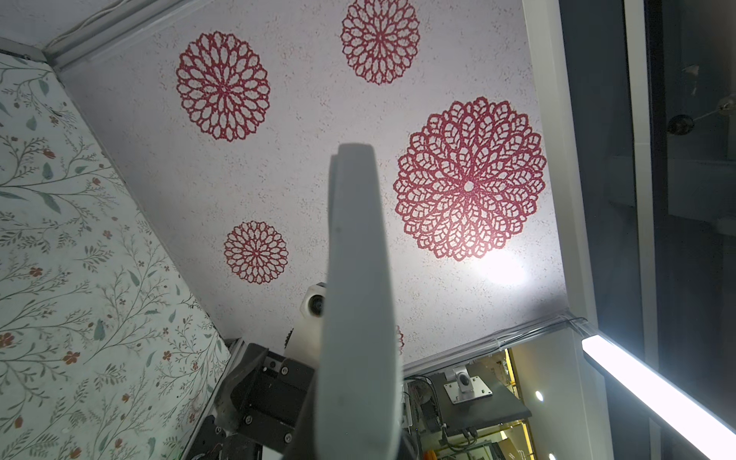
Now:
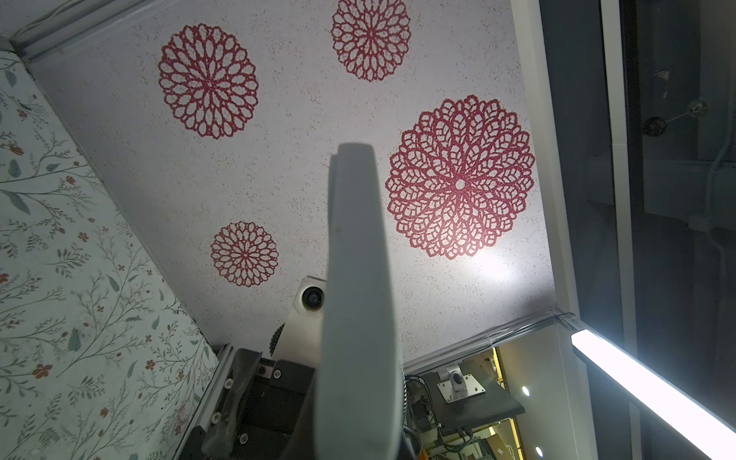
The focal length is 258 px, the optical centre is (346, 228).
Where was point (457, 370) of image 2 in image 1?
[463, 372]
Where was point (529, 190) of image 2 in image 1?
[540, 192]
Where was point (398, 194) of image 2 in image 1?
[406, 196]
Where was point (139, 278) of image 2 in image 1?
[157, 273]
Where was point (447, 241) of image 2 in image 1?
[455, 243]
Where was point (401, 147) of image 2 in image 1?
[410, 149]
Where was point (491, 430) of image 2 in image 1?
on the gripper
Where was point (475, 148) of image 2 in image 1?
[484, 150]
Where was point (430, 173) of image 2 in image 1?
[438, 174]
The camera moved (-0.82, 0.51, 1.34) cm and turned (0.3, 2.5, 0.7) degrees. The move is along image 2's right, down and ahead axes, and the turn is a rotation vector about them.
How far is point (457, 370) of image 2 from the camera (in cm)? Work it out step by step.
In image 1: (463, 372)
Lens distortion: small, but non-square pixels can throw off triangulation
Estimated depth: about 77.1 cm
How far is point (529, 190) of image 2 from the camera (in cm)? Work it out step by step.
In image 1: (540, 192)
Lens distortion: small
Corrected for the turn = (540, 192) rotated by (-0.3, -2.5, -0.7) degrees = (522, 192)
Parallax in x = 522 - 529 = -7 px, too small to triangulate
Estimated depth: about 67.3 cm
